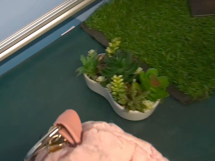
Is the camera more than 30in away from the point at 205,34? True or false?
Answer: false
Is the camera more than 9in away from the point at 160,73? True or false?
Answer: true
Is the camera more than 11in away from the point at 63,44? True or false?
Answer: true
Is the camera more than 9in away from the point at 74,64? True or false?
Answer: true
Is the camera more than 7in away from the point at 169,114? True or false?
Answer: true
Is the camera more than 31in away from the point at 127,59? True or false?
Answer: false
